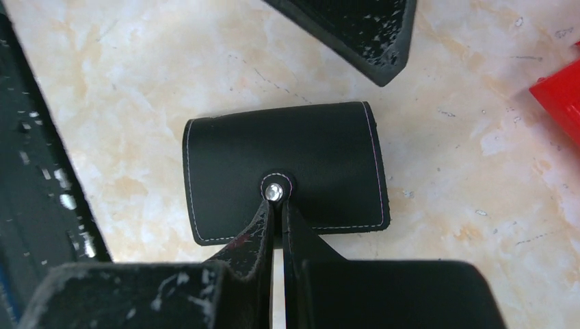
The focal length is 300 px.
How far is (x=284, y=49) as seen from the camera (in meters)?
0.186

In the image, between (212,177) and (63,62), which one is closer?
(212,177)

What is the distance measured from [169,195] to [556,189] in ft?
0.762

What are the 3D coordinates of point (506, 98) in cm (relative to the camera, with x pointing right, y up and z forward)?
(12.8, 4.0, 17.3)

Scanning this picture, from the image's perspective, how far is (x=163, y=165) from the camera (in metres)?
0.190

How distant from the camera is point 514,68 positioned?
17.4 cm

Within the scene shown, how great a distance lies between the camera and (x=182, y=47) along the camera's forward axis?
19.2cm

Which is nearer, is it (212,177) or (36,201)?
(212,177)

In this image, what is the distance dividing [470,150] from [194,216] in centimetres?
16.4

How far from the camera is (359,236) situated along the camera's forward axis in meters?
0.178

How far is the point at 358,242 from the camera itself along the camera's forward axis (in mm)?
177

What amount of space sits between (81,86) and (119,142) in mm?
48

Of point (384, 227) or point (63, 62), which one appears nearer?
point (384, 227)

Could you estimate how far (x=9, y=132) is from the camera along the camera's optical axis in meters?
0.198

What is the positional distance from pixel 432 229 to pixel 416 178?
31 mm

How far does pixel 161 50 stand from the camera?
0.634 feet

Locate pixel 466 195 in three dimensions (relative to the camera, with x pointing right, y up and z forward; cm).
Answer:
(10.4, -1.7, 17.3)

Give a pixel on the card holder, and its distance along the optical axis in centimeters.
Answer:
[283,168], 15.2 centimeters
